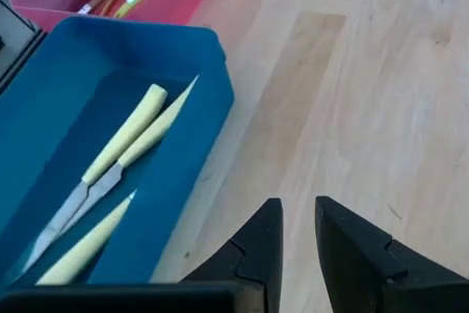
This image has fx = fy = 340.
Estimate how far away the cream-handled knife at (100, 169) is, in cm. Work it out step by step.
Real span ≈ 19.9 cm
Endpoints: (21, 275), (162, 88)
Span in the image = √((162 - 21)² + (275 - 88)²) = 234 px
Distance from the camera = focal length · real span / span in the image = 340 · 19.9 / 234 = 28.9 cm
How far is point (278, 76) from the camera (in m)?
0.311
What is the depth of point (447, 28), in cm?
28.7
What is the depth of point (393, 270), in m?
0.061
